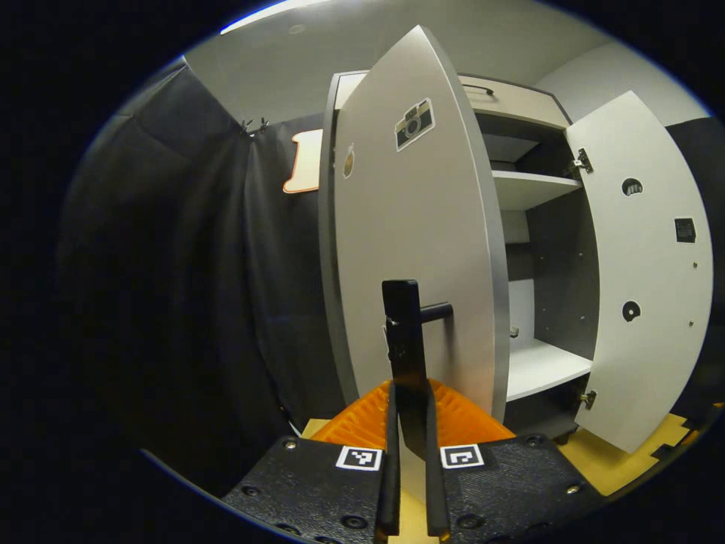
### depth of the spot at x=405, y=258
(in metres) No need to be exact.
Approximately 0.17 m

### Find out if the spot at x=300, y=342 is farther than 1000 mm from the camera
No

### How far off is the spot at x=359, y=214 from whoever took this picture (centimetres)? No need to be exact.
Approximately 24 cm

